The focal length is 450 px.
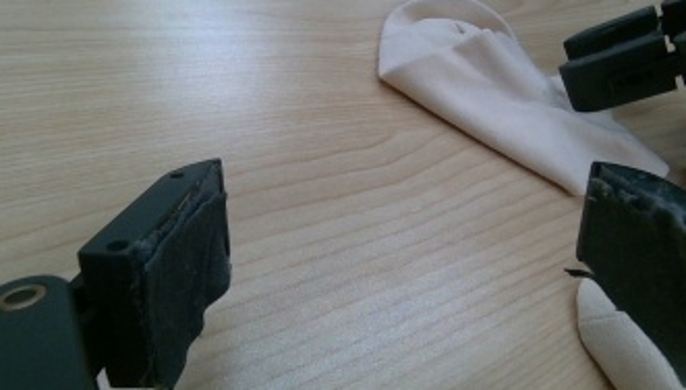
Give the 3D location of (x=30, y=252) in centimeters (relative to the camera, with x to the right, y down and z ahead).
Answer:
(-8.1, 1.5, 12.0)

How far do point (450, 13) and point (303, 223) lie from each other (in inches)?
6.24

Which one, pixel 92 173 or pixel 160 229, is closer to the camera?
pixel 160 229

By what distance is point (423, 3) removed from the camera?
23.5 centimetres

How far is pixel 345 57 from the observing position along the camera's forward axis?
205 millimetres

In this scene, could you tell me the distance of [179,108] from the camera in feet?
0.534

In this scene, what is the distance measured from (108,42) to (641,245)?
190 mm

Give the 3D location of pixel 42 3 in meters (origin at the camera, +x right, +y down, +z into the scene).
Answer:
(-0.124, -0.079, 0.186)

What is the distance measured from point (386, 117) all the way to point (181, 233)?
122 millimetres

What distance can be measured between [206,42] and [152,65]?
2.7 centimetres

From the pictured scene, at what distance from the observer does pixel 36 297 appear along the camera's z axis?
63 mm

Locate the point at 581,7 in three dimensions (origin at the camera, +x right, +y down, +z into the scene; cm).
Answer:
(16.7, -13.1, 30.3)

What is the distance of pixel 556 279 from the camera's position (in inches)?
5.82

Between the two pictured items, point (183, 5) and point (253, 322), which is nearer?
point (253, 322)

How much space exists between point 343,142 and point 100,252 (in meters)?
0.114

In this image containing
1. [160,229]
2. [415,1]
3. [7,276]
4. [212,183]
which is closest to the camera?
[160,229]

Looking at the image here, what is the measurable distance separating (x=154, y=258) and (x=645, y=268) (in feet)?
0.267

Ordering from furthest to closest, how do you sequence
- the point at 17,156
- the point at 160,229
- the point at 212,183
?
the point at 17,156
the point at 212,183
the point at 160,229

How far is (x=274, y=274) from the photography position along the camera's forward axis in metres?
0.129

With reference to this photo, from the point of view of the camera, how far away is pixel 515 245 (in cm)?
15.3

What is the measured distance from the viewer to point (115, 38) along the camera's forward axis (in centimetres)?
18.1

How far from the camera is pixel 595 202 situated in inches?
3.53

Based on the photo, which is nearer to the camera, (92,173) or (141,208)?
(141,208)
